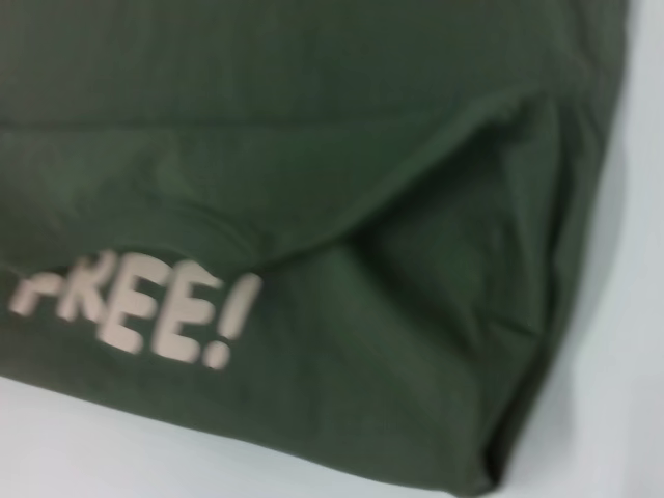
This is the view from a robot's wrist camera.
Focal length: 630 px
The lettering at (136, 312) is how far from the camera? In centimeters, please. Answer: 35.8
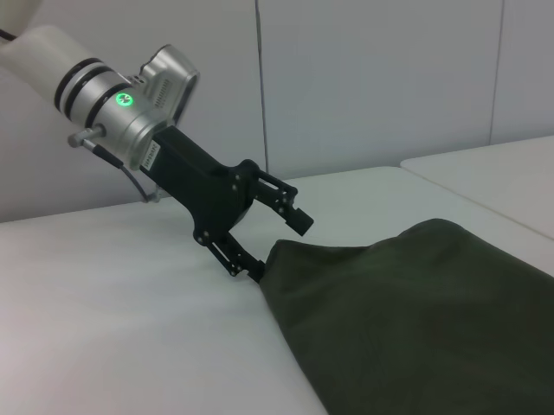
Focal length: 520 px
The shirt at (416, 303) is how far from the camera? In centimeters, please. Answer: 42.3
